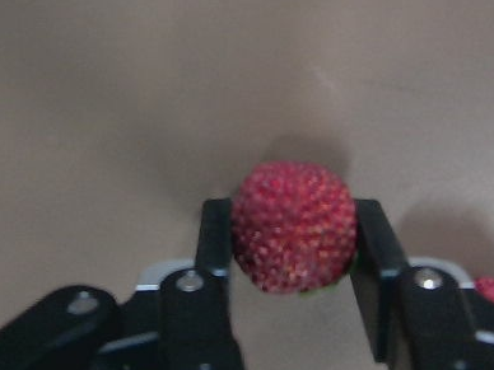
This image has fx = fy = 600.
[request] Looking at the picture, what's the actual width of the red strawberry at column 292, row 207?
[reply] 2.9 cm
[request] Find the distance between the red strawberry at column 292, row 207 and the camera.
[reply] 13.3 cm
